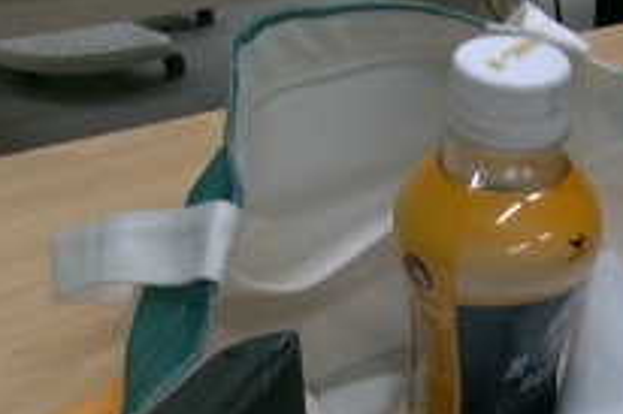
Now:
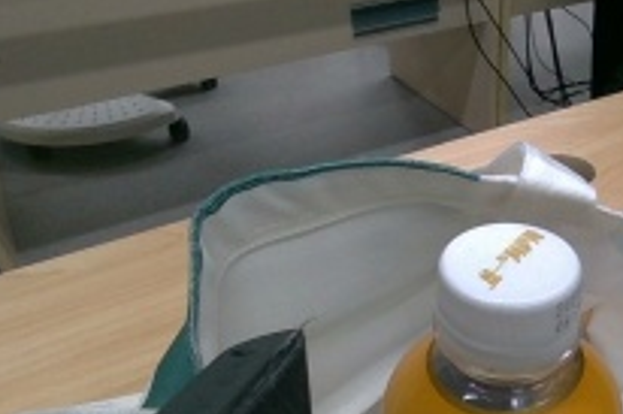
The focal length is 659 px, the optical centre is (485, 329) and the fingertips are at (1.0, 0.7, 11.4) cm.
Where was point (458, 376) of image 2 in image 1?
[464, 164]
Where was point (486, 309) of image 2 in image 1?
[492, 88]
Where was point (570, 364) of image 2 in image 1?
[558, 161]
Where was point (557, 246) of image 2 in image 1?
[552, 53]
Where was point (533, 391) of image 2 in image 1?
[527, 174]
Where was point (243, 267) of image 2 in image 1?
[271, 105]
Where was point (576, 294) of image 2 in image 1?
[566, 86]
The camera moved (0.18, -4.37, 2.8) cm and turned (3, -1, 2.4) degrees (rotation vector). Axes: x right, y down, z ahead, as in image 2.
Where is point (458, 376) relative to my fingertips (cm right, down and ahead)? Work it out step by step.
Same point in image 1: (464, 164)
Lens distortion: small
With the camera's turn undone = (464, 164) rotated by (-3, 1, -2.4) degrees = (470, 201)
Disparity in y = 201 - 376 = -175 px
Pixels from centre = 201 - 329 = -128 px
Depth = (focal length * move down - pixels from centre * move ahead) / disparity = (659 * (-4.37) - (-128) * 2.8) / (-175) = (-2879.83 - (-358.4)) / (-175) = -2521.43 / (-175) = 14.4 cm
Right of the camera = (x - centre x) * depth / focal length = (458 - 485) * 14.4 / 659 = -0.6 cm
Down from the camera = (y - centre y) * depth / focal length = (376 - 329) * 14.4 / 659 = 1.0 cm
From the fingertips = (right, down, depth) - fingertips = (-0.6, 1.0, 14.4) - (1.0, 0.7, 11.4) = (-1.6, 0.3, 3.0) cm
Would the fingertips close on that exact spot? no
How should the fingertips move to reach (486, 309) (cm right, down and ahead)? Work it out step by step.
Same point in image 1: (492, 88)
Lens distortion: small
With the camera's turn undone = (492, 88) rotated by (-3, 1, -2.4) degrees = (494, 126)
Disparity in y = 126 - 309 = -183 px
Pixels from centre = 126 - 329 = -203 px
Depth = (focal length * move down - pixels from centre * move ahead) / disparity = (659 * (-4.37) - (-203) * 2.8) / (-183) = (-2879.83 - (-568.4)) / (-183) = -2311.43 / (-183) = 12.6 cm
Right of the camera = (x - centre x) * depth / focal length = (486 - 485) * 12.6 / 659 = 0.0 cm
Down from the camera = (y - centre y) * depth / focal length = (309 - 329) * 12.6 / 659 = -0.4 cm
From the fingertips = (right, down, depth) - fingertips = (0.0, -0.4, 12.6) - (1.0, 0.7, 11.4) = (-1.0, -1.1, 1.2) cm
Would the fingertips close on that exact spot? no
